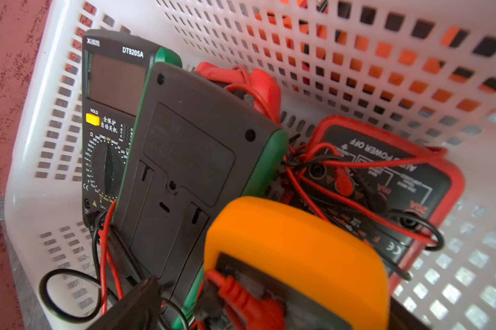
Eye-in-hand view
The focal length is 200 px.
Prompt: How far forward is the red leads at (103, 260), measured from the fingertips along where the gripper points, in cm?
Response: Still 3.0 centimetres.

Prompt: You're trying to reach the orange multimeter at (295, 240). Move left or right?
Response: Hmm, right.

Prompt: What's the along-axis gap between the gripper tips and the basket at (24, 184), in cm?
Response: Looks like 10.4 centimetres.

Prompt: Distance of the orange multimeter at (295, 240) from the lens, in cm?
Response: Somewhere near 6.6 centimetres.

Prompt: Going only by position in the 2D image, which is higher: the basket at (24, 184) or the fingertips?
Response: The basket at (24, 184) is higher in the 2D image.

